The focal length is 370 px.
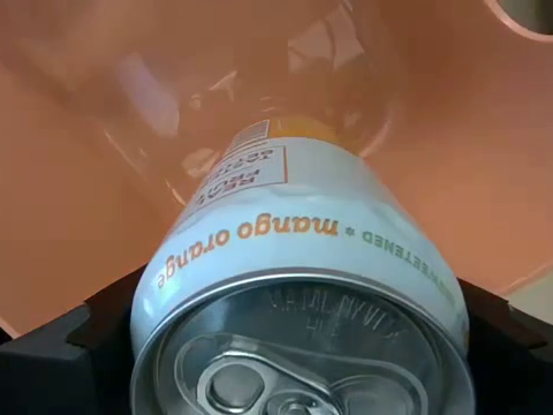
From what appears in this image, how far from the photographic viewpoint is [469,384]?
6.5 centimetres

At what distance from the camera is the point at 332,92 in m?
0.199

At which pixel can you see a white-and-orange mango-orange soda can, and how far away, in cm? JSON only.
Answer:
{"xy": [300, 302], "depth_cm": 6.1}

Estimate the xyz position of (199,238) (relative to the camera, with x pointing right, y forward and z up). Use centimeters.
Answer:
(-1.4, 6.7, -0.6)

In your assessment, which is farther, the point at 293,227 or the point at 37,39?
the point at 37,39

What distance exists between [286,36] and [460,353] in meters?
0.171

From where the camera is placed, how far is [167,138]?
0.682ft

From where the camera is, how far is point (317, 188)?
7.3 cm

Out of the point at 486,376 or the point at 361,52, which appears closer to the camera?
the point at 486,376

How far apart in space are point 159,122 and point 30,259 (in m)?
0.102

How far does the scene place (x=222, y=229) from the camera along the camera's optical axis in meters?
0.066

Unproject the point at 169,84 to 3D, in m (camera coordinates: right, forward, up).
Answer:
(-0.059, 0.201, 0.067)

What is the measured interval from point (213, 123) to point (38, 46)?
0.100 m

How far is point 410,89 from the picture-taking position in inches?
7.45

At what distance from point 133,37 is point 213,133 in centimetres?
6.4

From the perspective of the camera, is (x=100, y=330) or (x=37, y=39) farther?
(x=37, y=39)

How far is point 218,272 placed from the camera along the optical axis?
0.197 feet

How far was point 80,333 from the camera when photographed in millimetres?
60
